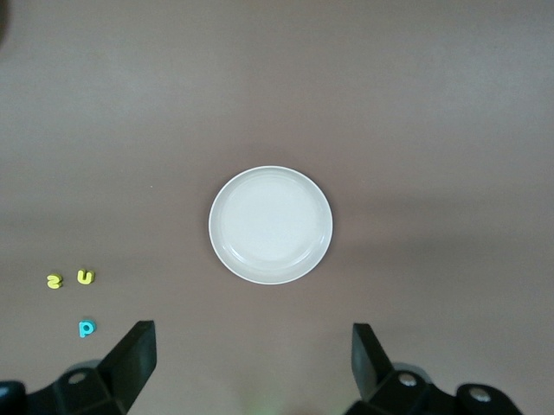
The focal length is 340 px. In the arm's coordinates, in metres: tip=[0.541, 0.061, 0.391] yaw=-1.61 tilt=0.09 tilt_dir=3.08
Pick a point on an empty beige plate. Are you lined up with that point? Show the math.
Empty beige plate: pixel (271, 225)
Spot straight below the gripper: (270, 195)
Gap right in the image ≈ 0.001 m
Gap up in the image ≈ -0.050 m
Image right, in the arm's axes = (cos(yaw), sin(yaw)) = (cos(-1.61), sin(-1.61)) = (-0.039, -0.999)
Image up, in the arm's axes = (-sin(yaw), cos(yaw)) = (0.999, -0.039)
Move = gap right × image right + gap up × image up = 0.001 × (-0.039, -0.999) + (-0.050) × (0.999, -0.039) = (-0.050, 0.001) m
New position = tip + move = (0.541, 0.061) + (-0.050, 0.001) = (0.491, 0.062) m
Distance to move = √((-0.050)² + 0.001²) = 0.050 m
Lined up (within 0.02 m)? 0.050 ≥ 0.02, so no
